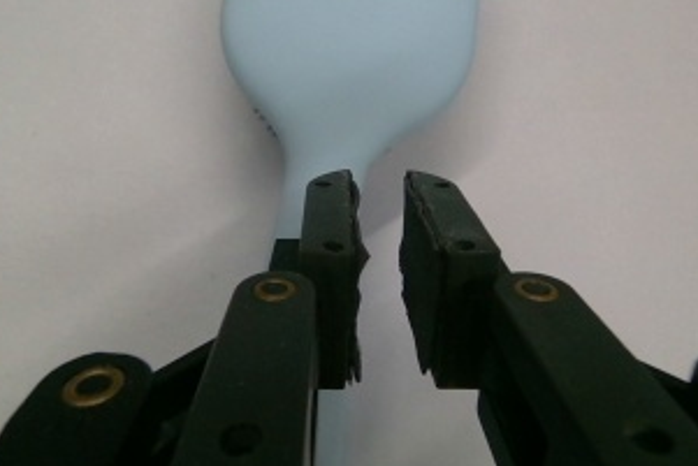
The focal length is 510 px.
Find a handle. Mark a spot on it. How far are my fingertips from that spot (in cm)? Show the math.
Where the fingertips would meet: at (390, 224), depth ≈ 11.2 cm
Handle: at (291, 198), depth ≈ 11.8 cm
Ahead = object depth − fingertip depth = 11.8 − 11.2 = 0.6 cm
Right of the fingertips ≈ -2.3 cm
Down from the fingertips ≈ -0.6 cm
Distance = √(ahead² + right² + down²) = √(0.6² + (-2.3)² + (-0.6)²) = 2.5 cm
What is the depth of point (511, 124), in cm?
17.2
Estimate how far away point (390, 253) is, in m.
0.153
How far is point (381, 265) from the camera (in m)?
0.151
